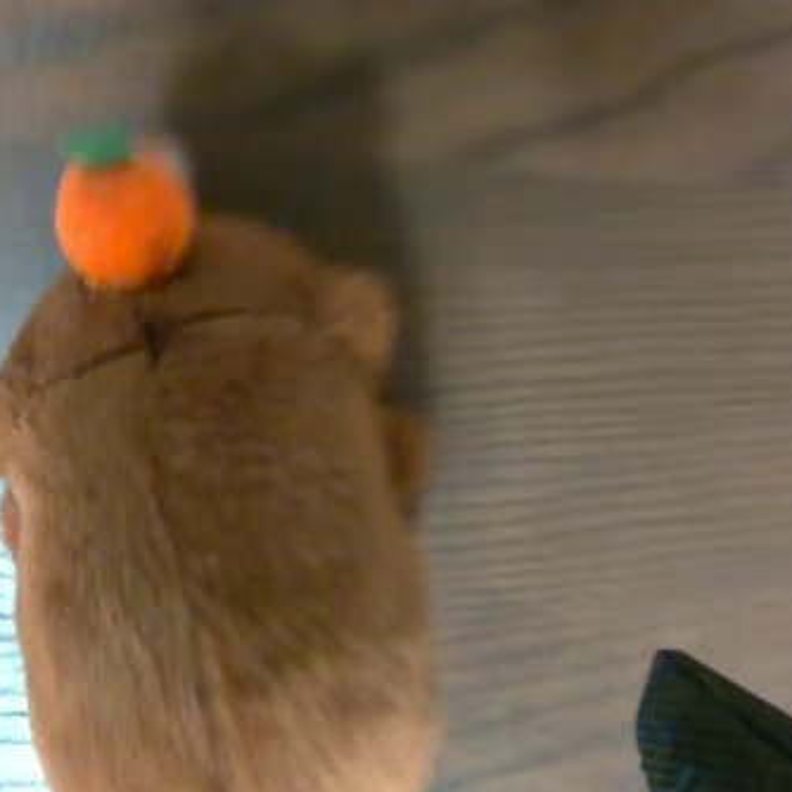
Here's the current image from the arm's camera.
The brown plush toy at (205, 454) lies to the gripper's left.
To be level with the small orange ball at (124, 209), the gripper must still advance 5.3 cm.
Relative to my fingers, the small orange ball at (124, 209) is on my left.
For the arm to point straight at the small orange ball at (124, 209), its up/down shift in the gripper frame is 5.1 cm up.
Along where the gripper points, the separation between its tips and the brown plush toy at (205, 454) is 2.9 cm.
